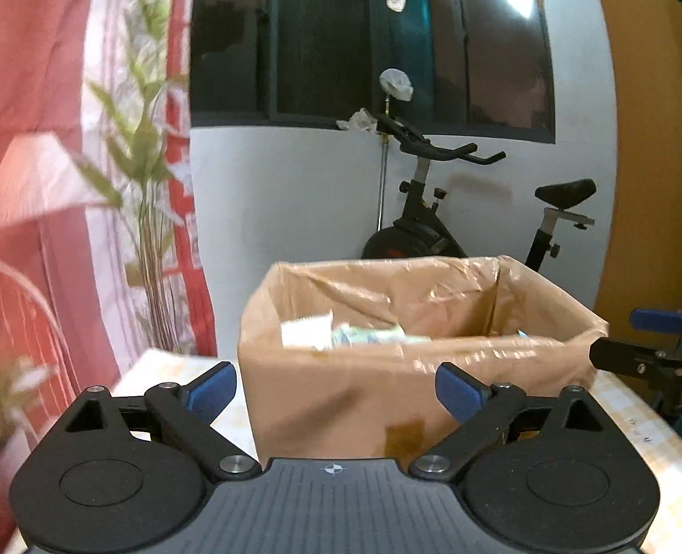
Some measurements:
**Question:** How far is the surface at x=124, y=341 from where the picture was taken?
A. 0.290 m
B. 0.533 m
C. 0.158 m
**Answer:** B

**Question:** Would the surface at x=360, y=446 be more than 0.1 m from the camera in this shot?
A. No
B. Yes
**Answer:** B

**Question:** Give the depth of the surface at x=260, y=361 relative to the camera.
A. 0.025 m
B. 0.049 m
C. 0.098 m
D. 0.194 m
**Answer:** D

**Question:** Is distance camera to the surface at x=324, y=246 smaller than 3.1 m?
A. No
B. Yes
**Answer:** B

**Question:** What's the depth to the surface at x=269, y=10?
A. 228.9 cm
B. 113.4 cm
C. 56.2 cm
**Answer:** B

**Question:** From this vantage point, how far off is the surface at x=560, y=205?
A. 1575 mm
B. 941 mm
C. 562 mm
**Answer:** B

